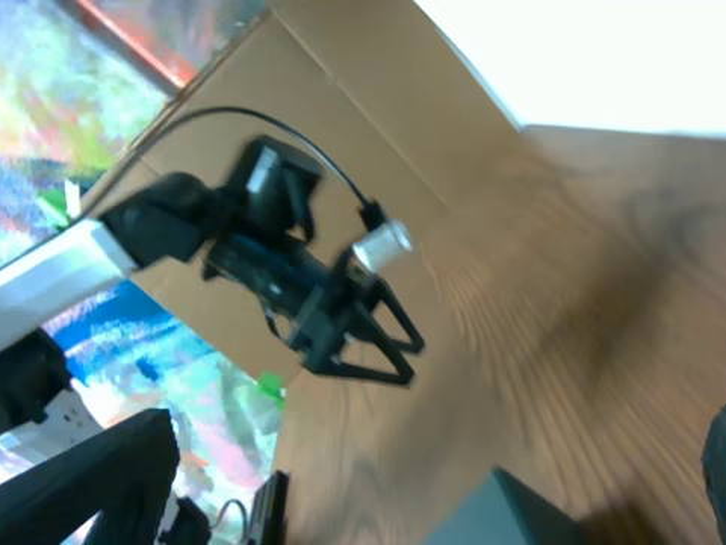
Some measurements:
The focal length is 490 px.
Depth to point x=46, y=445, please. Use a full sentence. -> Point x=46, y=445 has a depth from the camera of 19.6 inches.
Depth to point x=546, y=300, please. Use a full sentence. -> Point x=546, y=300 has a depth from the camera of 21.1 inches.
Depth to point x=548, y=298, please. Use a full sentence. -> Point x=548, y=298 has a depth from the camera of 21.1 inches.
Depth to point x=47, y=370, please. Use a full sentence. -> Point x=47, y=370 has a depth from the camera of 20.4 inches.
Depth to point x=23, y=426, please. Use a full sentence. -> Point x=23, y=426 has a depth from the camera of 19.1 inches.
